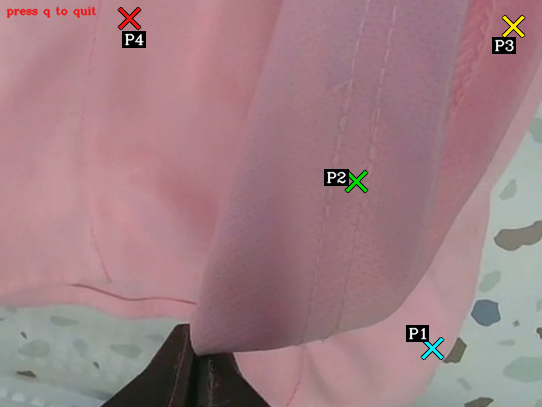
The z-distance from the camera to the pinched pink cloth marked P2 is 4.9 inches.
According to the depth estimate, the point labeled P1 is 8.9 inches from the camera.
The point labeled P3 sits 6.1 inches from the camera.
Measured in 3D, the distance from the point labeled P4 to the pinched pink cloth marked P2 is 4.1 inches.
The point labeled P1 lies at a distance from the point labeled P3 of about 5.2 inches.
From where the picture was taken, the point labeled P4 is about 7.1 inches away.
